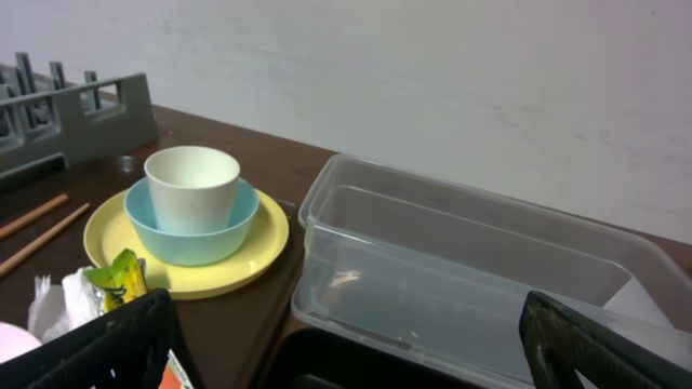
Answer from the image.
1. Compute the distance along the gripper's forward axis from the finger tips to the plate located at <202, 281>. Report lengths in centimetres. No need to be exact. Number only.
18
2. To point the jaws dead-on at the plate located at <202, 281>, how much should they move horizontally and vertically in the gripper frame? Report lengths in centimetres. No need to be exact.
left: 12 / down: 13
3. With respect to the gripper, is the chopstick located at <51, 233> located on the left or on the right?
left
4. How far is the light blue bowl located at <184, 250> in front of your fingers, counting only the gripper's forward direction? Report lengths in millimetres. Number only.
180
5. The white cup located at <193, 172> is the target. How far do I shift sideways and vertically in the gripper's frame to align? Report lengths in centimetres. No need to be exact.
left: 14 / down: 5
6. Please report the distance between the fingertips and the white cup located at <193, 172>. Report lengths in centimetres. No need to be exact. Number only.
27
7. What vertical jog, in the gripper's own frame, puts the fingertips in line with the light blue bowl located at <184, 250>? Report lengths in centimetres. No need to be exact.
down: 10
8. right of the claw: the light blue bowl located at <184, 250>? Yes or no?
No
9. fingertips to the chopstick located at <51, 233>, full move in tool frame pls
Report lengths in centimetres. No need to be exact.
left: 27 / down: 10 / forward: 20
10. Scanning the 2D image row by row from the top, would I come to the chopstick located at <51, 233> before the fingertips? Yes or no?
Yes
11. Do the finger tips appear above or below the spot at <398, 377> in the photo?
Above
